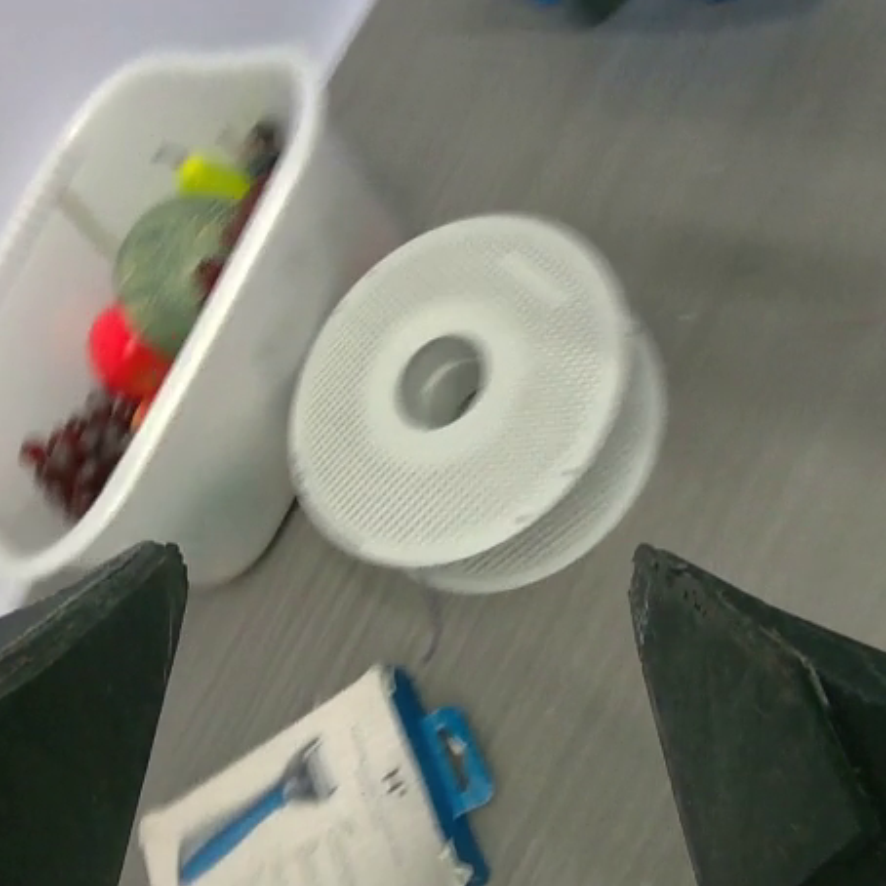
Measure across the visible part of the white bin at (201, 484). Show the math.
Actual span: about 32.1 cm
Edge pixels: (51, 575), (268, 52)
Span in pixels = sqrt((268 - 51)^2 + (575 - 52)^2) = 566 px
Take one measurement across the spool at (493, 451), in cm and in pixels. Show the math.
Actual span: about 20.1 cm
Edge pixels: (385, 261), (559, 568)
Span in pixels = sqrt((559 - 385)^2 + (568 - 261)^2) = 353 px
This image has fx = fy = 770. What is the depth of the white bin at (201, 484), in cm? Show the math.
Depth = focal length * actual span / span in pixels = 770 * 32.1 / 566 = 43.7 cm
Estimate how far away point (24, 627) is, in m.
0.099
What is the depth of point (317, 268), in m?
0.446
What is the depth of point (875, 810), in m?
0.071
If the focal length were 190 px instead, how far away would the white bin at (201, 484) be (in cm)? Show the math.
Depth = focal length * actual span / span in pixels = 190 * 32.1 / 566 = 10.8 cm
